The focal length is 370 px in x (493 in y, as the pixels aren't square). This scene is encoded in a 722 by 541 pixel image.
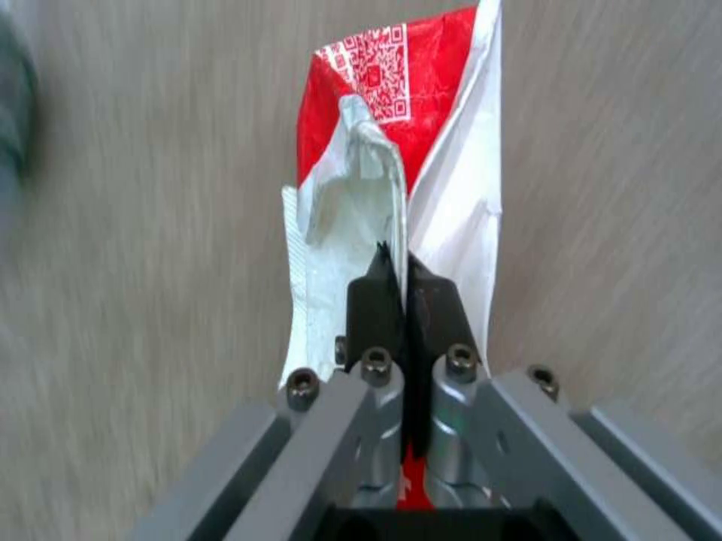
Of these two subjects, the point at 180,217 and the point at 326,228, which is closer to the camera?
the point at 326,228

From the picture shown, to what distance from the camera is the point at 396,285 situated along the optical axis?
123 millimetres

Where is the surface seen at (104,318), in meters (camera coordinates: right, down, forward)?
(-0.139, 0.019, 0.195)

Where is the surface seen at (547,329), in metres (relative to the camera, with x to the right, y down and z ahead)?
(0.096, 0.022, 0.191)

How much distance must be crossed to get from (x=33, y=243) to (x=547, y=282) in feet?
0.930

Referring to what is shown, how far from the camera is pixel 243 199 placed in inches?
8.11

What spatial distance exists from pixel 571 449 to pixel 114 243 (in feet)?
0.742

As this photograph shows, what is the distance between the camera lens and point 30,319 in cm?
19.6

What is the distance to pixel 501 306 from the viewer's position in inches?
7.60

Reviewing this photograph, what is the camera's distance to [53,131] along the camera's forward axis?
216mm

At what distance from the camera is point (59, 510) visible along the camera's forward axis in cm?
17.9

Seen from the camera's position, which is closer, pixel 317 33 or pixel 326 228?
pixel 326 228

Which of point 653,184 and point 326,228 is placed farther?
point 653,184

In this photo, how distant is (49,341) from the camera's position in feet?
0.636

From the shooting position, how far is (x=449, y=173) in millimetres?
159

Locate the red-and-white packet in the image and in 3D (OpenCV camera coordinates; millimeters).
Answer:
[451,180], at (38, -30, 160)

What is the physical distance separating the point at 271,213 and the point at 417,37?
103 mm
